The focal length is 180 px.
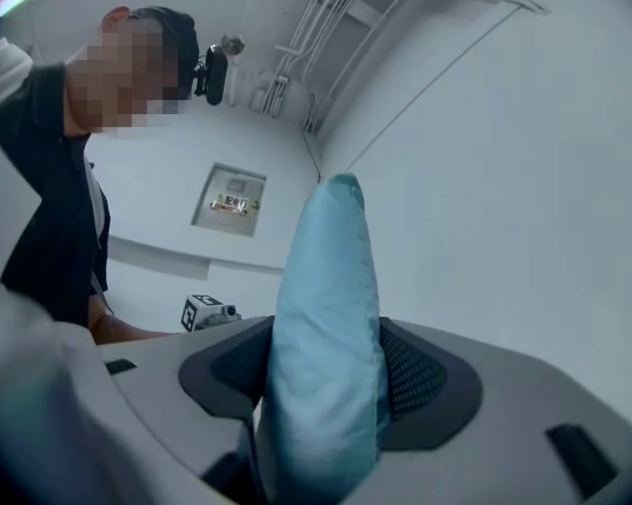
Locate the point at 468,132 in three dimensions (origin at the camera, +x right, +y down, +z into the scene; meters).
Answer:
(0.494, -0.383, 0.376)

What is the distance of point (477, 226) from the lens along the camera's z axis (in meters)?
0.381

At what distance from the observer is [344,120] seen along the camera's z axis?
4.223ft

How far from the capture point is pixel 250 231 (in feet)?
4.415

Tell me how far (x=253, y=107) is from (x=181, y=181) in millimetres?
1096

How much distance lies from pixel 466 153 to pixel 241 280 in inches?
55.93

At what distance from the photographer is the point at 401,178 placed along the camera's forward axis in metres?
0.675

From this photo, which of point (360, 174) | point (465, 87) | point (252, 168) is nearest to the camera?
point (465, 87)

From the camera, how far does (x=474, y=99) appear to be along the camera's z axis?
1.074ft

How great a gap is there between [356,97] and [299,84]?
0.599 metres

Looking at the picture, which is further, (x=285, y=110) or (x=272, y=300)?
(x=285, y=110)

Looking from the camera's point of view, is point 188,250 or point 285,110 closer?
point 188,250

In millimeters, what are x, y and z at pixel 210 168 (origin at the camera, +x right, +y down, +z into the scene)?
(-888, -664, 1268)

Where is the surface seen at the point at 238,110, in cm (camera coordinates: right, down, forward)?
(-85.5, -145.8, 145.9)

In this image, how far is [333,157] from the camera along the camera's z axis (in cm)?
140.2

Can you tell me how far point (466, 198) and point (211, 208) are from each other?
153.5 cm

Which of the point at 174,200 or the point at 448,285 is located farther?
the point at 174,200

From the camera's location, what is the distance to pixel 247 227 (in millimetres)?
1345

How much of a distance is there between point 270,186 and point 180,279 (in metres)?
1.017

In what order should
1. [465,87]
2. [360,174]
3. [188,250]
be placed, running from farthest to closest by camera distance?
[188,250] → [360,174] → [465,87]

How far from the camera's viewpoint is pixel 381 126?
0.816 m

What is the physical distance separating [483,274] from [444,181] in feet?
1.080

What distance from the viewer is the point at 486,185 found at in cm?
34.8
